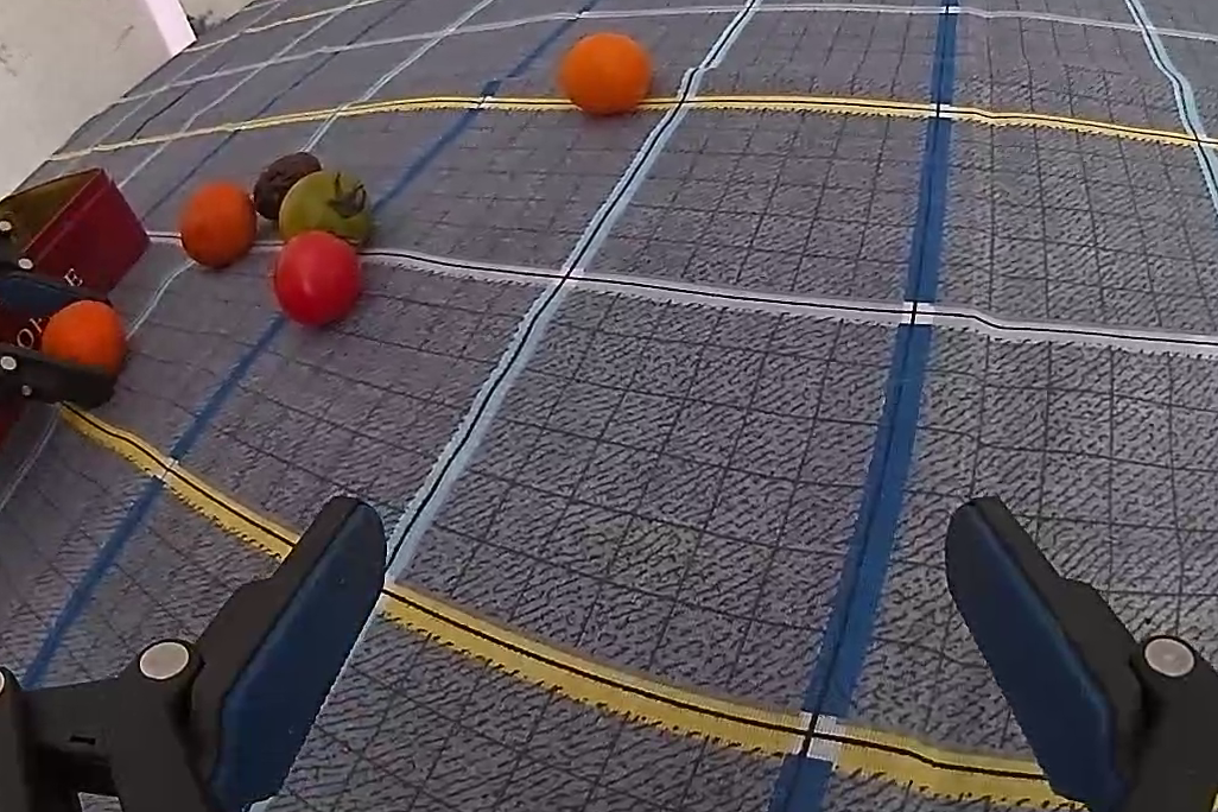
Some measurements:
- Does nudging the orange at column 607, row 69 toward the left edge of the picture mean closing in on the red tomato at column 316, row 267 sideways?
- yes
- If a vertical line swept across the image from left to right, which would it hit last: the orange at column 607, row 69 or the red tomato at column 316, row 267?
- the orange
